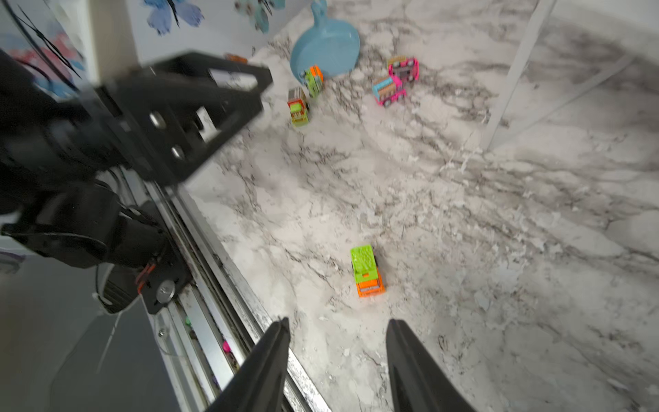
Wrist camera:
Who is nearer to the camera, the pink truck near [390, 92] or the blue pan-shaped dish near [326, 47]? the pink truck
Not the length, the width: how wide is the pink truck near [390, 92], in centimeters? 4.6 cm
